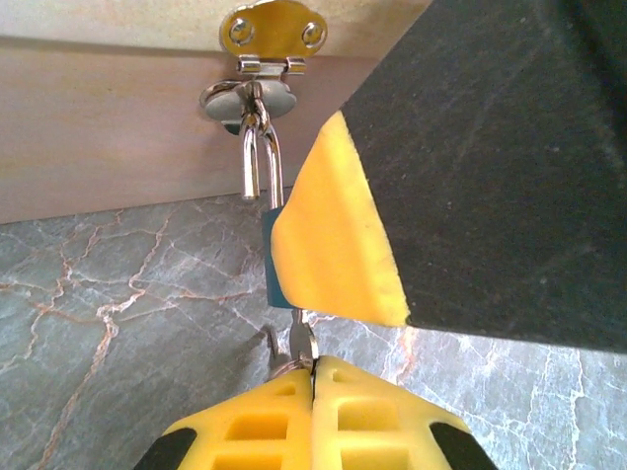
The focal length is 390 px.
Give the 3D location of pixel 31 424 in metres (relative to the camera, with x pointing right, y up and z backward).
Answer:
(-0.071, -0.048, -0.096)

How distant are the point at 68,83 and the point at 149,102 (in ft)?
0.050

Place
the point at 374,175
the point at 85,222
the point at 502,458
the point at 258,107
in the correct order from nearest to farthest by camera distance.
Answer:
the point at 374,175, the point at 258,107, the point at 85,222, the point at 502,458

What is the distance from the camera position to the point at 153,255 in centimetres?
12.5

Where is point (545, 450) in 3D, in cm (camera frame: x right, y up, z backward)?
(9.1, -8.4, -15.1)

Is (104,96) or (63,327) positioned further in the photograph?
(63,327)

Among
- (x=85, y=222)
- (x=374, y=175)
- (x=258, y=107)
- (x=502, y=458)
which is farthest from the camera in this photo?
(x=502, y=458)

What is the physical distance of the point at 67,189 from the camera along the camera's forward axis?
105mm

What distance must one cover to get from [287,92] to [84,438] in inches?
4.03

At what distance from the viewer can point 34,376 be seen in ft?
0.330

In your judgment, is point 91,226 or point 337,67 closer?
point 337,67

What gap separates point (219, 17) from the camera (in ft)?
0.229

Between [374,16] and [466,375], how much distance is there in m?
0.131

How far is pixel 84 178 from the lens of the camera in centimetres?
10.2

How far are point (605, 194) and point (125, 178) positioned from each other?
0.356 ft

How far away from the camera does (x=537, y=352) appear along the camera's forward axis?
17.0 centimetres

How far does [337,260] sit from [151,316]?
0.077 m

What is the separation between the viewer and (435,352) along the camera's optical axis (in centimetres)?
15.0

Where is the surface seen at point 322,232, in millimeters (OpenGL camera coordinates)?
(2, 0, -68)

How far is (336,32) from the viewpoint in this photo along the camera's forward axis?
0.270 feet

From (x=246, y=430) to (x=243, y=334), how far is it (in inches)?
2.12

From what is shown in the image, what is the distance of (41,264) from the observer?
11.2cm

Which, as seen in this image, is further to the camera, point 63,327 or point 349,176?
point 63,327
